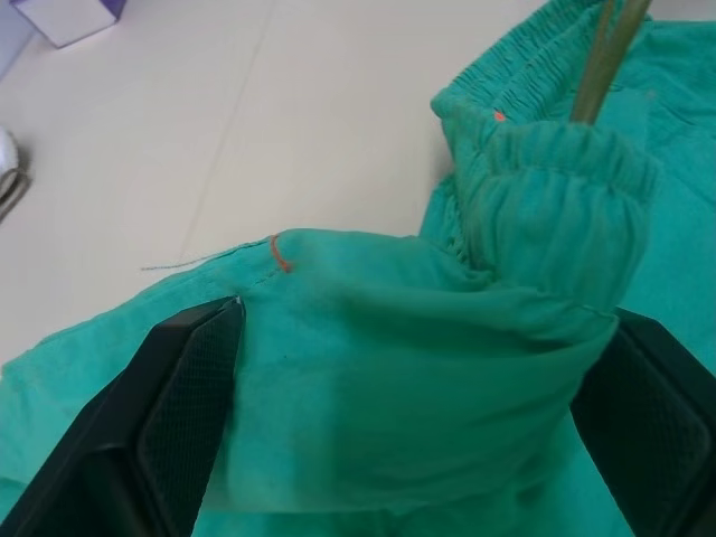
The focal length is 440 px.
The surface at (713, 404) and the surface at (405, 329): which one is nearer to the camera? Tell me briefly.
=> The surface at (713, 404), I think.
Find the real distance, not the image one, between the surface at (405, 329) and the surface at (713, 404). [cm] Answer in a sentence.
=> I get 5 cm.
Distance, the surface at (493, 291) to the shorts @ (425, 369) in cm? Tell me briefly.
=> ~2 cm
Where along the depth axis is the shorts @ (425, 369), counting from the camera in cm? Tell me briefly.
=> Close to 8 cm.
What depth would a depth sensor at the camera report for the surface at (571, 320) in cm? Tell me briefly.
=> Roughly 7 cm from the viewpoint.
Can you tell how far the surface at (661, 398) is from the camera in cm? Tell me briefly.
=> 6 cm from the camera.
